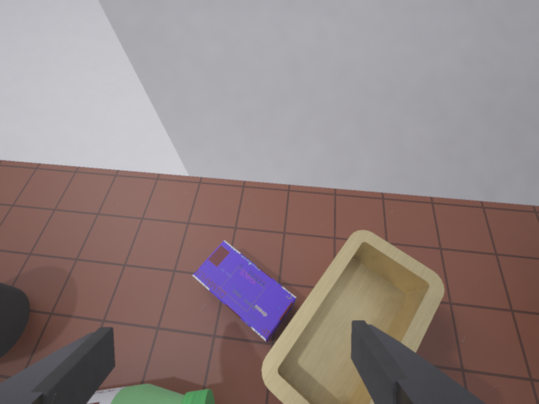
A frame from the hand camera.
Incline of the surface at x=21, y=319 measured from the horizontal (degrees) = 87
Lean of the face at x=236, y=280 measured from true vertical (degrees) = 90
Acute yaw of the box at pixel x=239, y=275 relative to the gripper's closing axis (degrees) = 40
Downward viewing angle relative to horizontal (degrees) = 61
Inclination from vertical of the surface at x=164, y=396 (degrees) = 24
